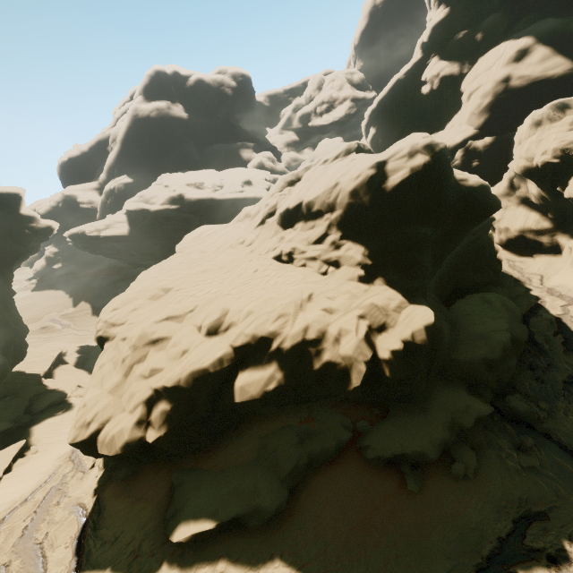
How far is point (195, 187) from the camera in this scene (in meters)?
49.9

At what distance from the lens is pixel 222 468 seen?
1134 cm

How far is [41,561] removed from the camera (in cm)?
1106

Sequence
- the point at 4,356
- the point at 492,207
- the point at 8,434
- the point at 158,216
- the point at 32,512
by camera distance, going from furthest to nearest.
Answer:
the point at 158,216 → the point at 4,356 → the point at 8,434 → the point at 32,512 → the point at 492,207

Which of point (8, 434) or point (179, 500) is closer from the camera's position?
point (179, 500)

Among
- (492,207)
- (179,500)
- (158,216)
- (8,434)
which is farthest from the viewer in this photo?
(158,216)

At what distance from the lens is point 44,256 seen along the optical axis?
65250 mm

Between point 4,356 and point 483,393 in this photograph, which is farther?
point 4,356

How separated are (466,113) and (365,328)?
1286 inches

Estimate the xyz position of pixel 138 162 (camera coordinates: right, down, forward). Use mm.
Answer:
(-38046, -31839, 73562)

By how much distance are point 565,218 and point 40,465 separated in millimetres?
41729

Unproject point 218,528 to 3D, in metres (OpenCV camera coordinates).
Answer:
(-2.36, 8.46, 10.01)

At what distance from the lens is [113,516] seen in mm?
11797

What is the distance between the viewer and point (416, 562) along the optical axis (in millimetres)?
8617

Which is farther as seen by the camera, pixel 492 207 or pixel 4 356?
pixel 4 356

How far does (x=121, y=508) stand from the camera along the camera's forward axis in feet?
39.1

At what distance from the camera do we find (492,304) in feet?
52.9

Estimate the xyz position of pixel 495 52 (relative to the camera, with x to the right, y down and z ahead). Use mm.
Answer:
(21150, -23686, 28984)

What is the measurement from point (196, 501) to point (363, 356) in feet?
26.6

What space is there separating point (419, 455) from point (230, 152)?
3152 inches

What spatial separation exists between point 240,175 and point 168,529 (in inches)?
2094

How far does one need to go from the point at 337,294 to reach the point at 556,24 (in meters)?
35.9

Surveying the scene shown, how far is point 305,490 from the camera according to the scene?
1036cm
